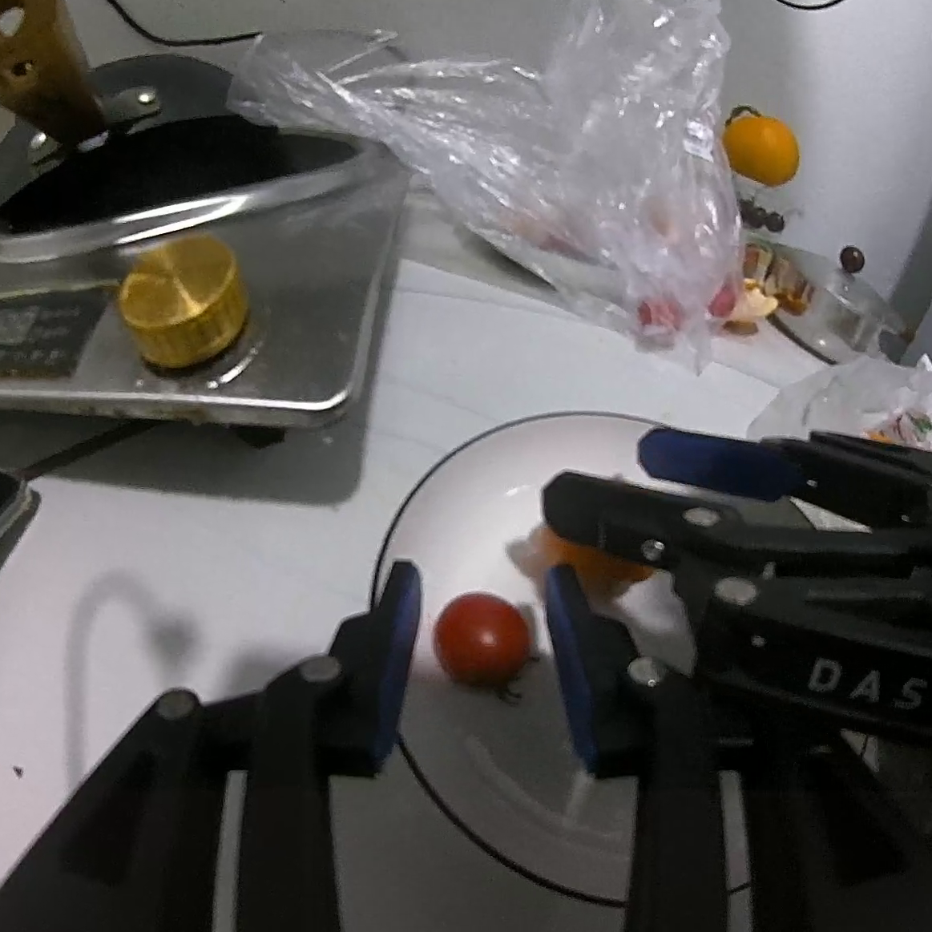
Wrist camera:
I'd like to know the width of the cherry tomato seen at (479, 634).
26 mm

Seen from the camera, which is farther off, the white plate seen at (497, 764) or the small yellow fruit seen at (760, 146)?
the small yellow fruit

